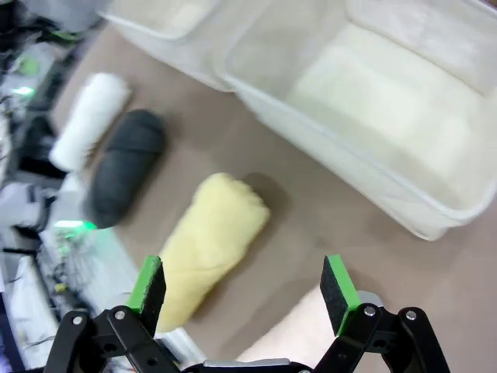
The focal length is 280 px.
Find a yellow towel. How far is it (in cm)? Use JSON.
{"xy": [227, 215], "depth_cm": 30.4}
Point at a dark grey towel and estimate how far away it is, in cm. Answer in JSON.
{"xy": [137, 144], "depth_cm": 39.1}
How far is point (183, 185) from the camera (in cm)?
41.8
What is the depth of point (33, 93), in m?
1.25
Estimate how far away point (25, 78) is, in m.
1.24
